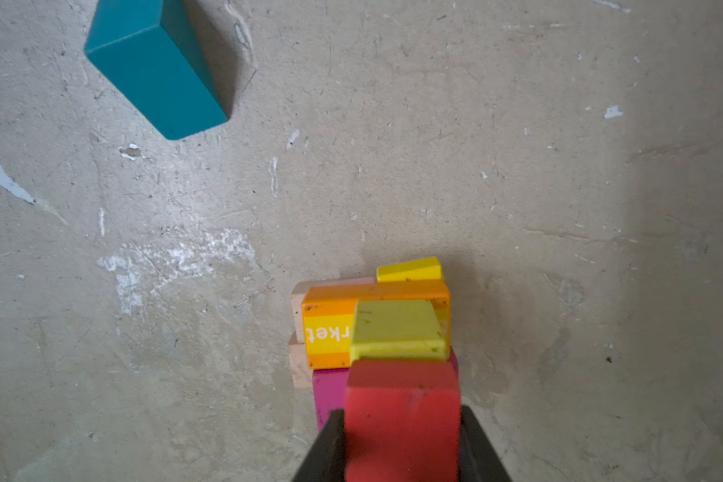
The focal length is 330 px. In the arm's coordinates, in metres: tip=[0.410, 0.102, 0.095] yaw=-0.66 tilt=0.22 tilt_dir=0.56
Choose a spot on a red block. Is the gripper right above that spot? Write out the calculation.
Red block: at (401, 430)
Going straight down, the gripper lands at: (393, 428)
Error right in the picture ≈ 0.001 m
Error up in the picture ≈ 0.012 m
Picture right, in the arm's axes = (cos(yaw), sin(yaw)) = (cos(-0.66), sin(-0.66)) = (0.790, -0.613)
Picture up, in the arm's axes = (-sin(yaw), cos(yaw)) = (0.613, 0.790)
Move = error right × picture right + error up × picture up = 0.001 × (0.790, -0.613) + 0.012 × (0.613, 0.790) = (0.008, 0.009) m
New position = tip + move = (0.410, 0.102) + (0.008, 0.009) = (0.418, 0.111) m
Length of the move = √(0.008² + 0.009²) = 0.012 m
Lined up (within 0.02 m)? 0.012 < 0.02, so yes
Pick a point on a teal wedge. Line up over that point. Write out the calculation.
Teal wedge: at (154, 57)
Going straight down, the gripper lands at: (393, 428)
Error right in the picture ≈ -0.084 m
Error up in the picture ≈ 0.103 m
Picture right, in the arm's axes = (cos(yaw), sin(yaw)) = (cos(-0.66), sin(-0.66)) = (0.790, -0.613)
Picture up, in the arm's axes = (-sin(yaw), cos(yaw)) = (0.613, 0.790)
Move = error right × picture right + error up × picture up = -0.084 × (0.790, -0.613) + 0.103 × (0.613, 0.790) = (-0.003, 0.133) m
New position = tip + move = (0.410, 0.102) + (-0.003, 0.133) = (0.407, 0.235) m
Length of the move = √((-0.003)² + 0.133²) = 0.133 m
Lined up to begin with (within 0.02 m)? 0.133 ≥ 0.02, so no
